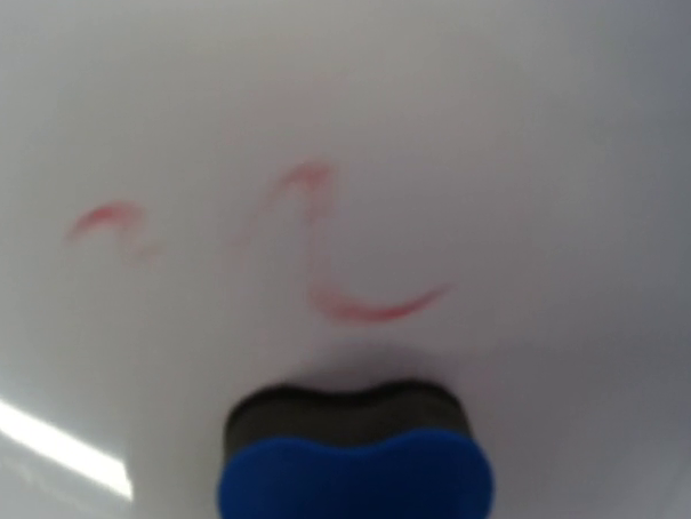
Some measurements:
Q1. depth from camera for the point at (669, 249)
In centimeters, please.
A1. It's 9.9 cm away.

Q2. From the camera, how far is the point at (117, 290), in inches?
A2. Roughly 3.4 in from the viewpoint.

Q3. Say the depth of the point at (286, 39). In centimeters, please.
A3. 8.3 cm or so.

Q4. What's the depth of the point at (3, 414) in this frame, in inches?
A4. It's about 3.5 in away.

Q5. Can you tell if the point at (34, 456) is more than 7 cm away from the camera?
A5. yes

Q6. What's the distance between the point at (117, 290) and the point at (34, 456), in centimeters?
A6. 3.4 cm

